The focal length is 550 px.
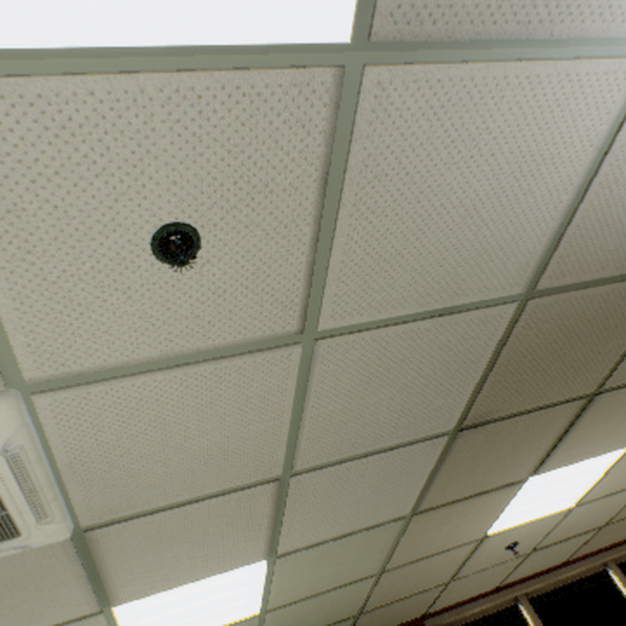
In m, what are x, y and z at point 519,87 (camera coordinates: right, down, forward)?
(0.59, -0.65, 1.66)

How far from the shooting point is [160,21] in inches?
46.9

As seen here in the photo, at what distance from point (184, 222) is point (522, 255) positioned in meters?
1.35

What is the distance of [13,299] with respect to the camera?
150cm

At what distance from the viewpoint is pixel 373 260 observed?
1.93 metres

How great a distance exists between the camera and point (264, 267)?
1764mm

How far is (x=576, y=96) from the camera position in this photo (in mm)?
1760

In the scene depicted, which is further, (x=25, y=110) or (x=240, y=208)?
(x=240, y=208)

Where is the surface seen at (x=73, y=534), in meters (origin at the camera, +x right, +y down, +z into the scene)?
(-1.09, 1.01, 2.44)

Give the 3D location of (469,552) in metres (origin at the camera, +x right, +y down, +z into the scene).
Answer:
(1.40, 2.17, 4.96)

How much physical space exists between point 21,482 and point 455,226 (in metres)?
1.80

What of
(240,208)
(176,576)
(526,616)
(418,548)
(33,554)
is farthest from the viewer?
(526,616)

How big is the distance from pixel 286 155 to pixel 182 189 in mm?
295

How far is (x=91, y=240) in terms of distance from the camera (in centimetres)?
147

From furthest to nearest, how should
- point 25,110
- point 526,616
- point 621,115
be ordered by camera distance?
point 526,616 → point 621,115 → point 25,110

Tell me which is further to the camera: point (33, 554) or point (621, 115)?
point (33, 554)

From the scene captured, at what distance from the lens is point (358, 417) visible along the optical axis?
261 cm

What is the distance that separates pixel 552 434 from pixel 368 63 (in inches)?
118

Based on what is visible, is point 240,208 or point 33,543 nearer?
point 240,208

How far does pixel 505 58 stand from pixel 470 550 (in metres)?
4.48

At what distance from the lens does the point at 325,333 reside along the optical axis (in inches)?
83.5

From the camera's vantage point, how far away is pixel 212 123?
1384 mm

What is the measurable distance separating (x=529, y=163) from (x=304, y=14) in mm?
961
